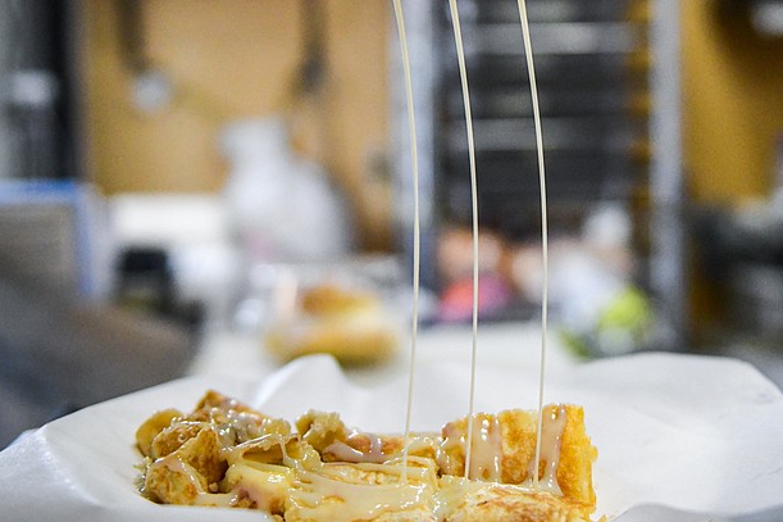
> Determine the additional camera distance of pixel (386,221) over the food on paper located at (378,472). Give it in metres.
1.50
> Estimate how far pixel (386,221) lies from the food on paper located at (378,472) in the physical scene. Give it in metres.
1.51
> What's the depth to pixel (240,33)? Give it in metres.
1.97
> Distance of pixel (383,181) from the lens? Give it in metres.
2.01
> Measure pixel (240,33) to pixel (383,181), straight line. Give it in metres.
0.32
> Say whether pixel (27,48) is located less than 3 m from the camera that shot this. Reply YES or NO.
YES
